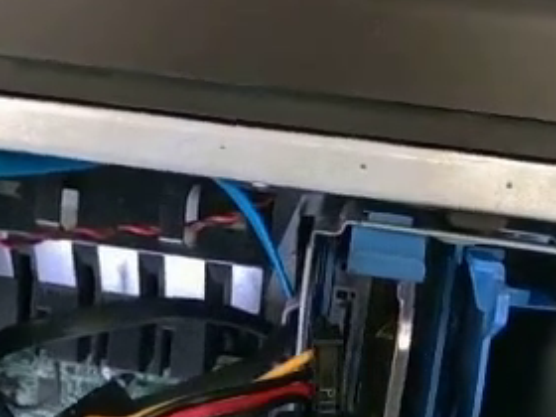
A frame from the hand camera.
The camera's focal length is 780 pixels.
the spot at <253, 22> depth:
149 millimeters.
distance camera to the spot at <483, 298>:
187 millimeters.
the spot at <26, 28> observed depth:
154 millimeters.
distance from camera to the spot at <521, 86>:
146 millimeters.
